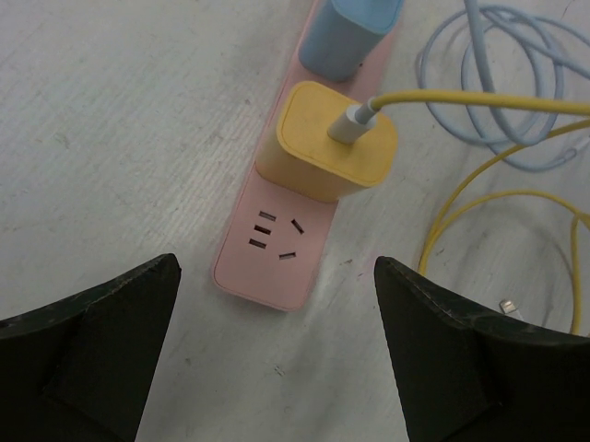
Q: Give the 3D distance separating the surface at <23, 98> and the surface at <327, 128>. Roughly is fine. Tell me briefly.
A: They're about 14 centimetres apart.
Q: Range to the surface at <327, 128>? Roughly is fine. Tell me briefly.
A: Maybe 12 centimetres.
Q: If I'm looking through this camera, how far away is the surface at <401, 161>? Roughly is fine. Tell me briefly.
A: It's about 21 centimetres away.
